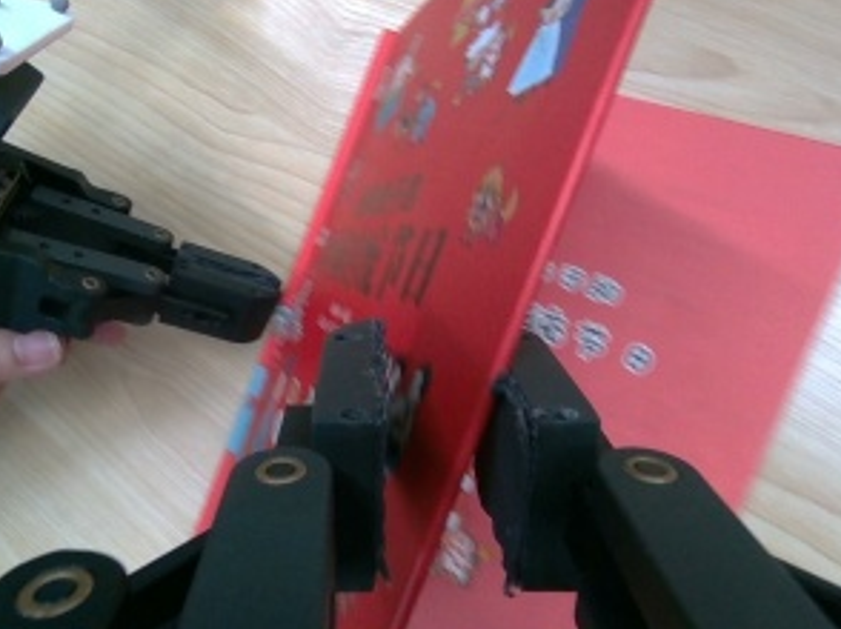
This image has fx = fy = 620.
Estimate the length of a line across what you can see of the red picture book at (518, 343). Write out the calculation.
Real span ~ 17.3 cm
Opposite edges: (301, 252), (760, 445)
Span in the image = sqrt((760 - 301)**2 + (445 - 252)**2) = 498 px
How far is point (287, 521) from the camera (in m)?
0.062
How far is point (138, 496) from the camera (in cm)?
27.3
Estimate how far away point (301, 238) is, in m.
0.257
